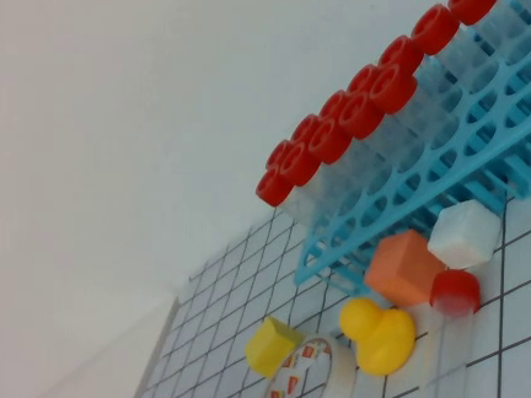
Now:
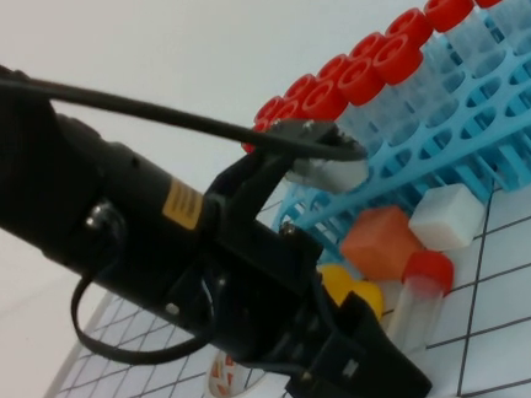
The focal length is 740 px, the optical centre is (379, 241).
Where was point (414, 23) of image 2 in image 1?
[404, 51]
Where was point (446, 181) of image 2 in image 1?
[459, 198]
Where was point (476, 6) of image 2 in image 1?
[461, 25]
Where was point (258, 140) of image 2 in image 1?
moved
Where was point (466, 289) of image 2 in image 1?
[493, 303]
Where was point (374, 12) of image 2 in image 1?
[368, 42]
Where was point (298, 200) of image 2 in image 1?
[319, 238]
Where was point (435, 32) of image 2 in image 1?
[426, 56]
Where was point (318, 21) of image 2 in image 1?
[316, 58]
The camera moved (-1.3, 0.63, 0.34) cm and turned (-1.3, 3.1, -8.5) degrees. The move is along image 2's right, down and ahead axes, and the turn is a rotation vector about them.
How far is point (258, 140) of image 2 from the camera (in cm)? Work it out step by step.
Same point in image 1: it moved, so can't triangulate
Depth ≈ 29.8 cm
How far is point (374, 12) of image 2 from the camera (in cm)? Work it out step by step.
Same point in image 1: (368, 42)
Lens distortion: small
Without the rotation = (368, 42) rotated by (1.3, -3.1, 8.5) degrees = (359, 21)
Parallax in x = 359 - 374 = -15 px
Pixels from centre = 359 - 379 = -20 px
Depth = (focal length * move right - pixels from centre * move ahead) / parallax = (740 * (-1.3) - (-20) * 0.34) / (-15) = (-962 - (-6.8)) / (-15) = -955.2 / (-15) = 63.7 cm
